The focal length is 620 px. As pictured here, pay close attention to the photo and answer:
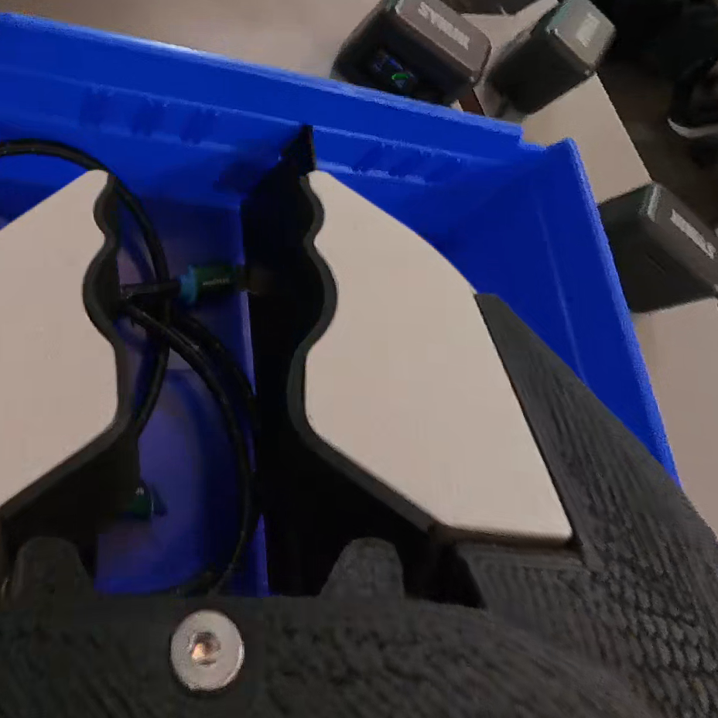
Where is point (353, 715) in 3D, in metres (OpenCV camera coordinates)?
(-0.002, 0.025, 0.055)

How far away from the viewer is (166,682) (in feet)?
0.173

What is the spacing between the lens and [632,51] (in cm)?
197.4

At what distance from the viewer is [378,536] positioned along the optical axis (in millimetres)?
76

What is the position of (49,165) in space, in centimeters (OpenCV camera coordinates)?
(-14.2, -8.8, 25.3)

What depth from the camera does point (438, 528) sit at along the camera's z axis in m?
0.072

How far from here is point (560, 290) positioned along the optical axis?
0.336 meters

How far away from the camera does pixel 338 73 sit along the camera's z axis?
0.393 m

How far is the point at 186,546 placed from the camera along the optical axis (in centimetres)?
28.3

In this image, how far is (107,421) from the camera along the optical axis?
0.072 metres

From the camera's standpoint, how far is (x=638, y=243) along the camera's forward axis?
0.443 metres
